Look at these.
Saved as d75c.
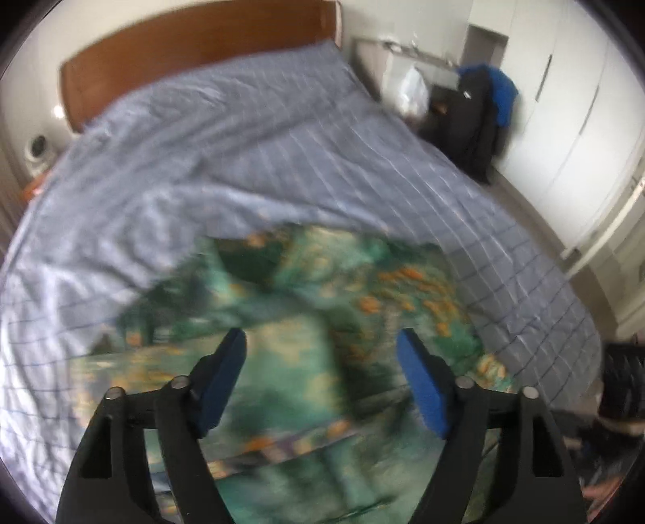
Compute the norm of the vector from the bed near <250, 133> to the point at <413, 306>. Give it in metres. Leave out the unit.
0.663
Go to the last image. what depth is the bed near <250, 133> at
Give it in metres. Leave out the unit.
0.653
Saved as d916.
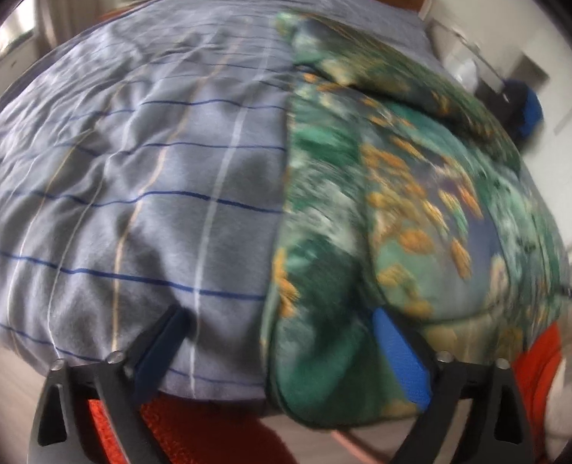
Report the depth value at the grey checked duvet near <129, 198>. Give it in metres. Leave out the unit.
0.122
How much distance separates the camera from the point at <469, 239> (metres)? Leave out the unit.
0.118
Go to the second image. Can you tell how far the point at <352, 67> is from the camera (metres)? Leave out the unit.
0.196
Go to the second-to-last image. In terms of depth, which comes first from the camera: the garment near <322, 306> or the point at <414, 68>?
garment near <322, 306>
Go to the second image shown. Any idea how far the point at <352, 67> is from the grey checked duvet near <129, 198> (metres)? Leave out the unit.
0.237
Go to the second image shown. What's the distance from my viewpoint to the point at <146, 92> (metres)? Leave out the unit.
0.168
